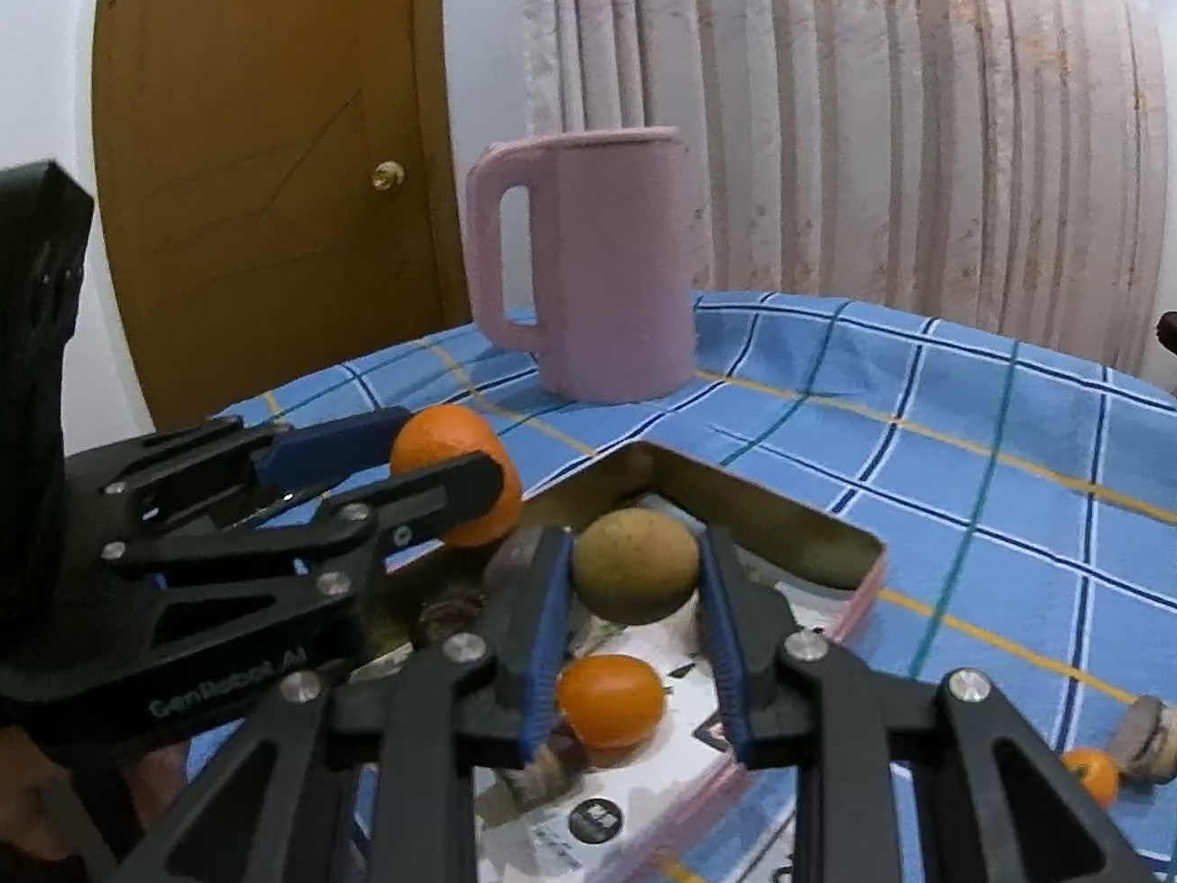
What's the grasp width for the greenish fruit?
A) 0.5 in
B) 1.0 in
B) 1.0 in
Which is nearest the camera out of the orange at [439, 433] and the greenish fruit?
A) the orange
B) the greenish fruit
B) the greenish fruit
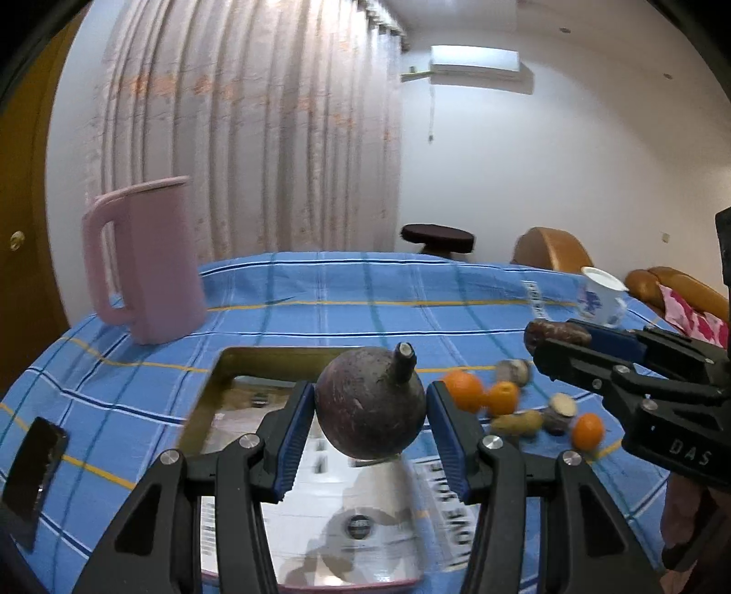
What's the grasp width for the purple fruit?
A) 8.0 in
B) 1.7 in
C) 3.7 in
B) 1.7 in
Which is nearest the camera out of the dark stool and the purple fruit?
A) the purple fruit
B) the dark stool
A) the purple fruit
